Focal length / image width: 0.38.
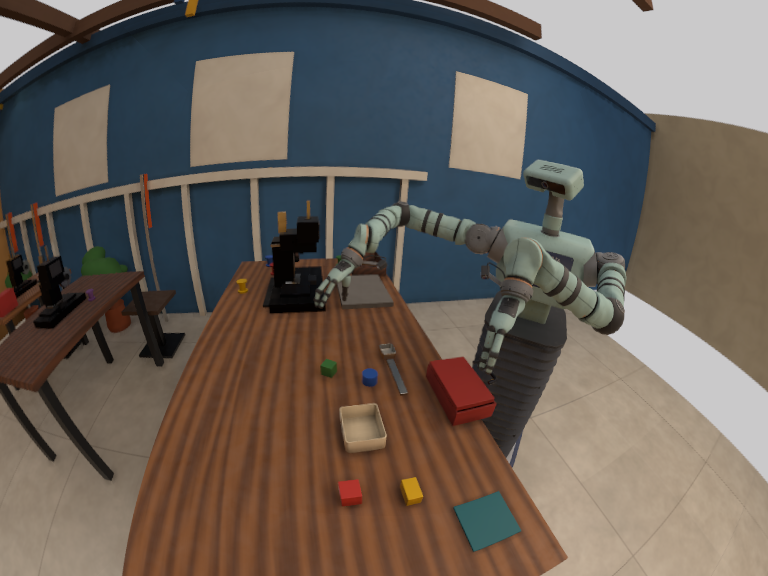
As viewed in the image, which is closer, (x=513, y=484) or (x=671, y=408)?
(x=513, y=484)

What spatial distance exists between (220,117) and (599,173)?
452.0 centimetres

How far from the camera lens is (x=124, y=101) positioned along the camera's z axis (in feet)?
4.961

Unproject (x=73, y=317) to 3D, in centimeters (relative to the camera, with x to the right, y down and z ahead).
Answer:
(-171.1, 16.3, 93.2)

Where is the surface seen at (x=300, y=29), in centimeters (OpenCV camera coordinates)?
(-72.2, -223.4, 173.2)

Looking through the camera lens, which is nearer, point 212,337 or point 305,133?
point 212,337

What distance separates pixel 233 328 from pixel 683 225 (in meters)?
5.707

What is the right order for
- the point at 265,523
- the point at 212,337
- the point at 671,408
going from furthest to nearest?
the point at 671,408
the point at 212,337
the point at 265,523

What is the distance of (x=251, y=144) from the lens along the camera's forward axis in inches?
82.11

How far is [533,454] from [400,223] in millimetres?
1522

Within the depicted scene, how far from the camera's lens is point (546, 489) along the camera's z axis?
1.140 metres

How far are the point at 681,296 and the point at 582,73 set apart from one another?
11.963 ft

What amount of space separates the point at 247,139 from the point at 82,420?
2.571 m

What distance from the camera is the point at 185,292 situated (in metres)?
2.455

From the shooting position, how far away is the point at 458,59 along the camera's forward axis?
213.1 cm

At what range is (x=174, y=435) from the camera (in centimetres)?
56.7

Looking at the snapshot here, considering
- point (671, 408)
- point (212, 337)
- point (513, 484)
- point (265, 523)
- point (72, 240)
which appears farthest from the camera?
point (72, 240)

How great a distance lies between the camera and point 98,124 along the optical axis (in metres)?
1.485

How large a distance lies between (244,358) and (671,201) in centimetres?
576.0

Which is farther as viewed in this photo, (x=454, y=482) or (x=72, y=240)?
(x=72, y=240)

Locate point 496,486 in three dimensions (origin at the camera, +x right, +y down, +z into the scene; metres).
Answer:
(0.265, 0.468, 0.538)

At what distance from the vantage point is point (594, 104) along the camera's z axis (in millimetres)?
2580

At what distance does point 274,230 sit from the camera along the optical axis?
246.1cm
